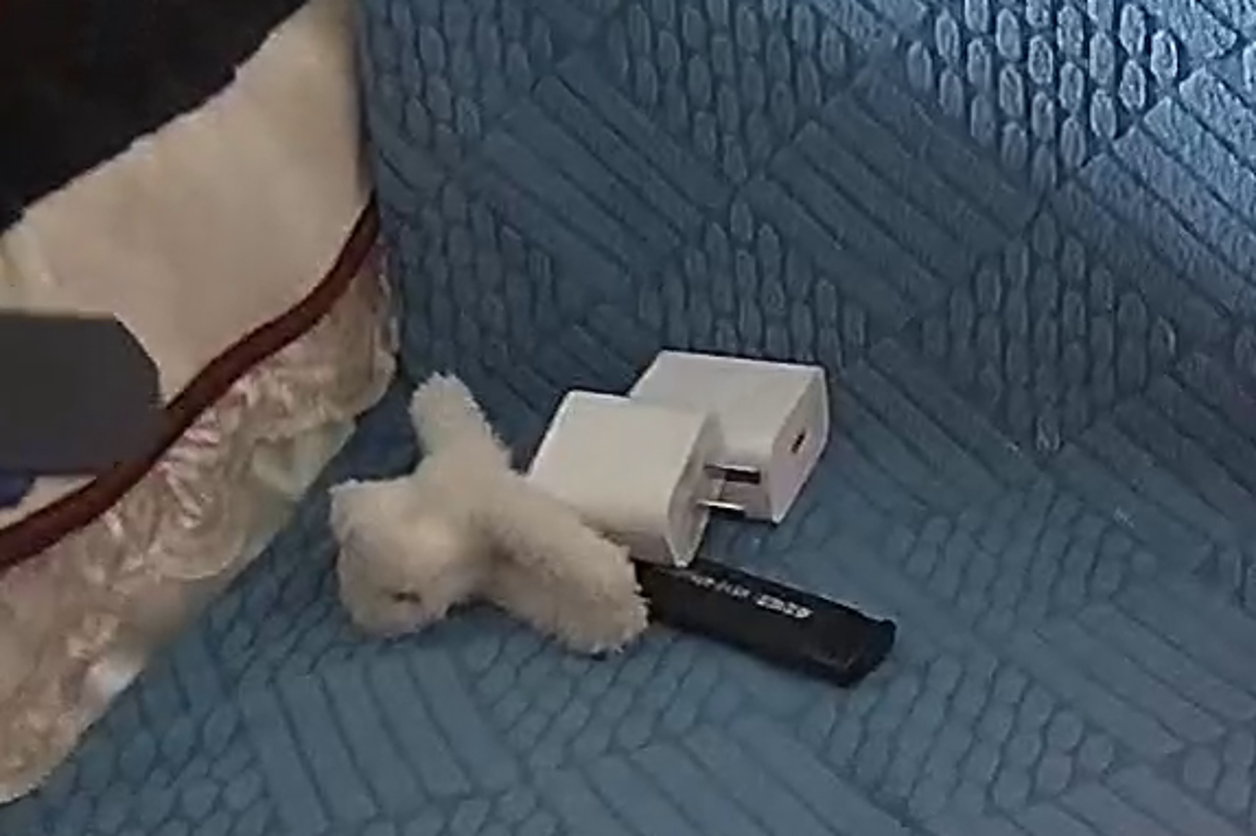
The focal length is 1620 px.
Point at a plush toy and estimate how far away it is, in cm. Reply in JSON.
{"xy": [469, 526], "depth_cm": 43.2}
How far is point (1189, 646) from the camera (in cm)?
41.3
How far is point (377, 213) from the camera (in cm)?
49.9
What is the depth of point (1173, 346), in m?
0.436
